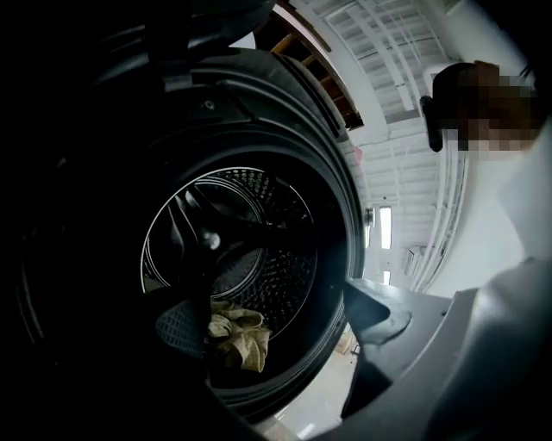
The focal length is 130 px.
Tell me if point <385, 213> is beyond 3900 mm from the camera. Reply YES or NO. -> NO
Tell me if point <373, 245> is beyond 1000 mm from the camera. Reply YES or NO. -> YES
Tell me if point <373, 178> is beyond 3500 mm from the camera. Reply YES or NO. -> NO
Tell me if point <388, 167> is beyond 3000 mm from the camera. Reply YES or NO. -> NO
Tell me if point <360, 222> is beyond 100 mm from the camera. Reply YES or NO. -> YES
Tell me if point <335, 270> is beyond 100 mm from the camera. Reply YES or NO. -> YES
